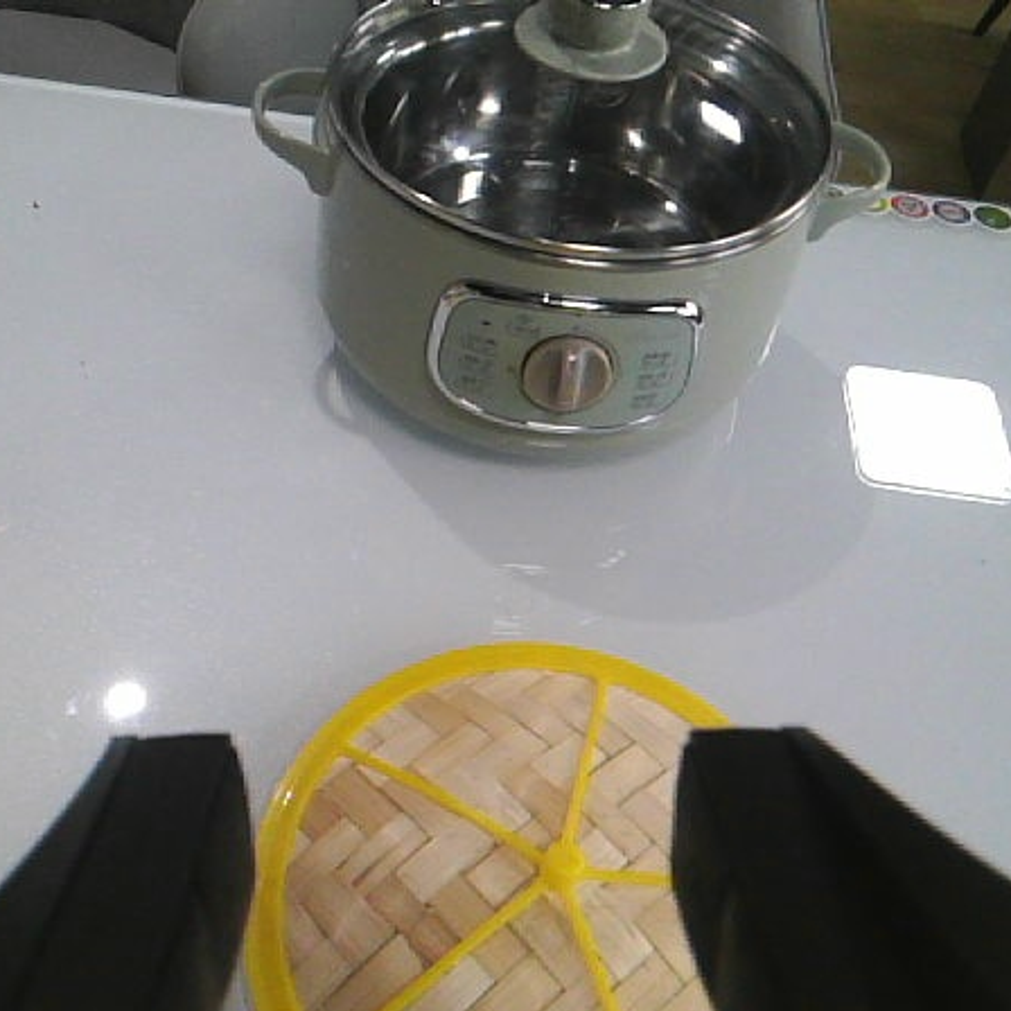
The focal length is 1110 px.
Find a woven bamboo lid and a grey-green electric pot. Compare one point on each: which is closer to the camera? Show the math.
Woven bamboo lid: pixel (468, 919), depth ≈ 38.7 cm
Grey-green electric pot: pixel (547, 305), depth ≈ 47.2 cm
Depths: 38.7 < 47.2
Closer to the camera: woven bamboo lid
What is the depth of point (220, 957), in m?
0.104
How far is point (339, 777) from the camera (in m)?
0.433
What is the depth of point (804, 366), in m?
0.643
